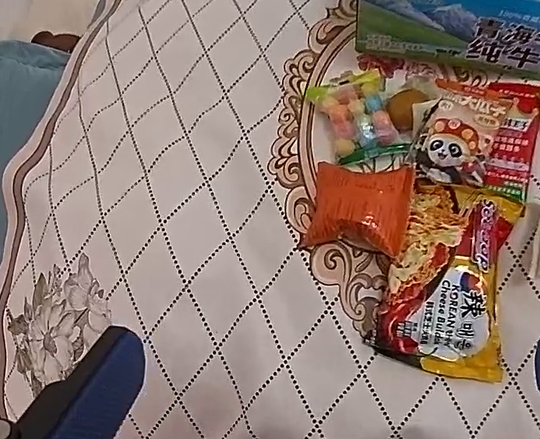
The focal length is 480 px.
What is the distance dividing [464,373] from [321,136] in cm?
24.0

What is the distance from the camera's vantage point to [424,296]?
1.153ft

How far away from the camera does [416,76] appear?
412mm

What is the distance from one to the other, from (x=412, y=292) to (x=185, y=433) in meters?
0.232

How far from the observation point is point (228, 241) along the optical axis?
1.369 ft

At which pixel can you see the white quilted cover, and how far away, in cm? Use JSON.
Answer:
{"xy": [194, 160], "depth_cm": 44.8}

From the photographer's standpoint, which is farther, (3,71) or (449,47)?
(3,71)

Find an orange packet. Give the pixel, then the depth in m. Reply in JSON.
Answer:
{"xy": [358, 210], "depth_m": 0.374}

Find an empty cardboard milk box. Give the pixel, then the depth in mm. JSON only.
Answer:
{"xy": [521, 43], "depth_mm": 349}

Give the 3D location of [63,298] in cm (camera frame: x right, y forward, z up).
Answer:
(-20.2, 43.2, -7.7)

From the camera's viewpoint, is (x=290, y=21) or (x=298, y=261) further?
(x=290, y=21)

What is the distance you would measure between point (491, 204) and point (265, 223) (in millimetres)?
192

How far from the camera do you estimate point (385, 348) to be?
14.29 inches

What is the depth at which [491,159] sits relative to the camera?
15.08 inches

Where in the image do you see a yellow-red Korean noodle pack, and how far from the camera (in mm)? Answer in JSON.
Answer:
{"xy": [451, 292], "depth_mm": 344}

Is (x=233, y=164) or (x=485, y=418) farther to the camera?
(x=233, y=164)

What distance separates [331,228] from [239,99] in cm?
16.5

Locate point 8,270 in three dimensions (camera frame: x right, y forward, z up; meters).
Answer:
(-0.286, 0.463, -0.058)

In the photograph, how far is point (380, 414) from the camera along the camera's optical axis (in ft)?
1.162

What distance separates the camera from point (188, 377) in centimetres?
39.5

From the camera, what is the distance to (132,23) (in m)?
0.539

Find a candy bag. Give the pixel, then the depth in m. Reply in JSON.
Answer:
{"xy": [358, 117], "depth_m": 0.409}
